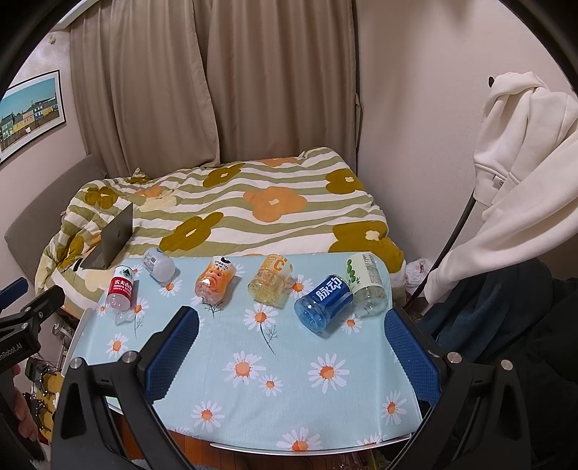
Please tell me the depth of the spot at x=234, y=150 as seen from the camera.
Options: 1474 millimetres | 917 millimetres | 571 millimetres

1474 millimetres

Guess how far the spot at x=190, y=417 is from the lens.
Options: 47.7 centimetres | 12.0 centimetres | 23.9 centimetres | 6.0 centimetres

23.9 centimetres

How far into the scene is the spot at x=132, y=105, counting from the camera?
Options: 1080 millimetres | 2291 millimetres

1080 millimetres

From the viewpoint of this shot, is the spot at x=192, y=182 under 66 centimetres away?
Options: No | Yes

No

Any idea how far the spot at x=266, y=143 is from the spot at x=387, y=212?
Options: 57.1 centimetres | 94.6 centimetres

94.6 centimetres

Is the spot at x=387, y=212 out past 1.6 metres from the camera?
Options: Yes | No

No

